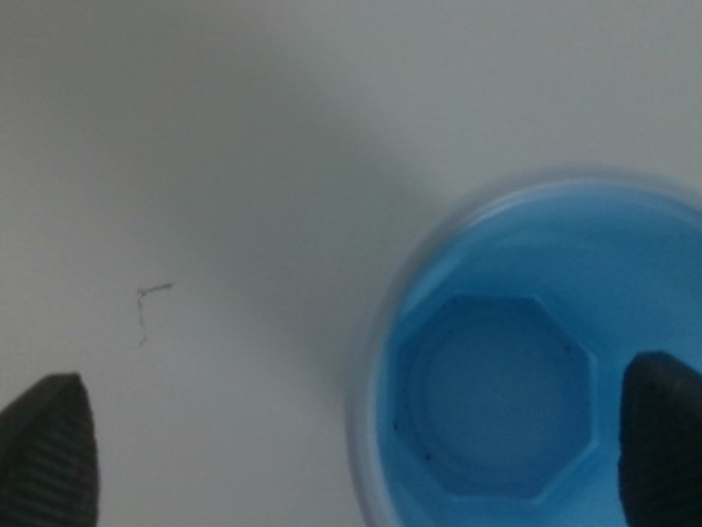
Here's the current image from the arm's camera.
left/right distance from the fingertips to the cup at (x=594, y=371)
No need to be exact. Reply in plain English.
Measured left/right from the fingertips, the cup at (x=594, y=371) sits 2 in to the right.
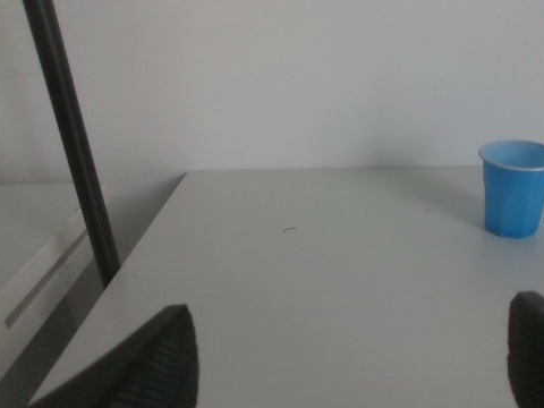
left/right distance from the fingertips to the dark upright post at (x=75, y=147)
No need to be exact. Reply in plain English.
Measured left/right from the fingertips, the dark upright post at (x=75, y=147) sits 9 in to the left.
